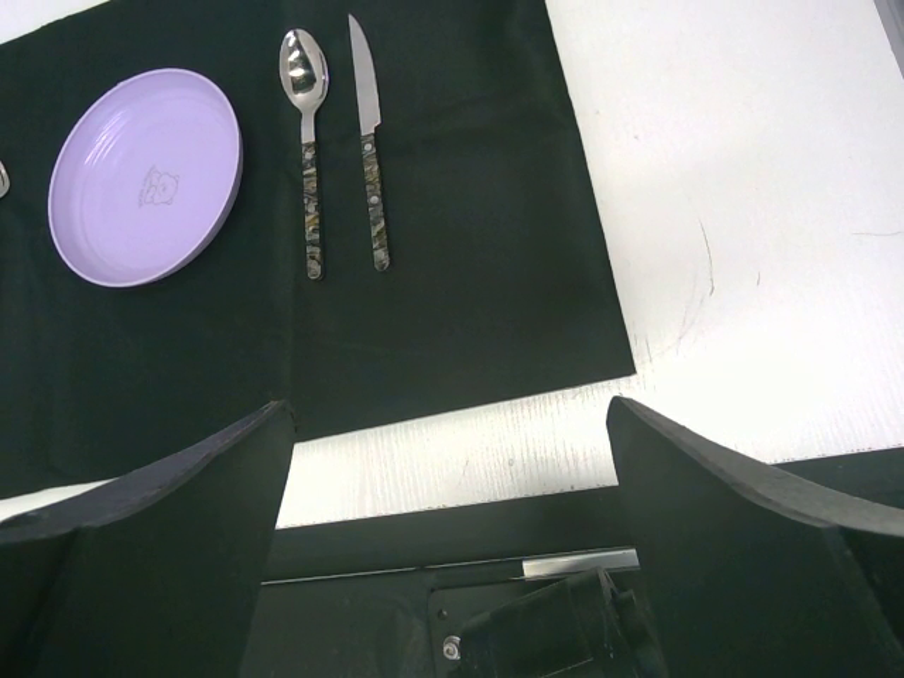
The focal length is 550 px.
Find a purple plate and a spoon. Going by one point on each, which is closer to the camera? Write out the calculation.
Purple plate: at (149, 163), depth ≈ 48.9 cm
Spoon: at (302, 62), depth ≈ 44.2 cm
Compare the depths: 44.2 < 48.9
Closer to the camera: spoon
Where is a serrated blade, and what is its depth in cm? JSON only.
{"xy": [365, 76], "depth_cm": 44.4}
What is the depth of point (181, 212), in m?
0.467
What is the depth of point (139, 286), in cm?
47.0
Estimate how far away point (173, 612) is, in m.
0.087
